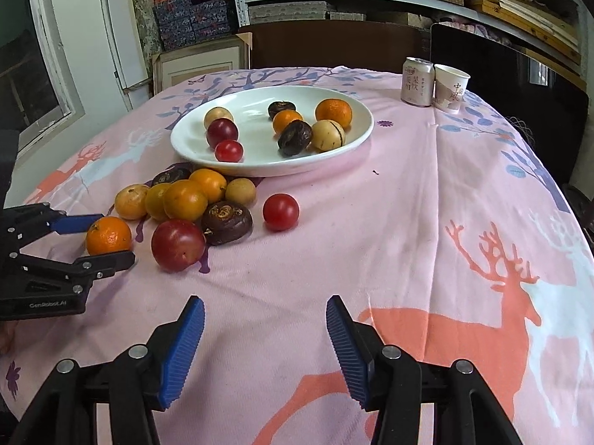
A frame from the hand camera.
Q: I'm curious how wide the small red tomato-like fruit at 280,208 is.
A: The small red tomato-like fruit at 280,208 is roughly 2.9 centimetres across.
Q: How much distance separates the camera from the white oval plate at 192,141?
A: The depth of the white oval plate at 192,141 is 32.6 centimetres.
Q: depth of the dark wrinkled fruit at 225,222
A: The camera is separated from the dark wrinkled fruit at 225,222 by 20.3 centimetres.
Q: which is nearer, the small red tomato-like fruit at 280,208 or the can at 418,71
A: The nearer to the camera, of the small red tomato-like fruit at 280,208 and the can at 418,71, is the small red tomato-like fruit.
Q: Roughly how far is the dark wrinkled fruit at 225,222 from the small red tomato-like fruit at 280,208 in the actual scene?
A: The direct distance between the dark wrinkled fruit at 225,222 and the small red tomato-like fruit at 280,208 works out to 4.4 centimetres.
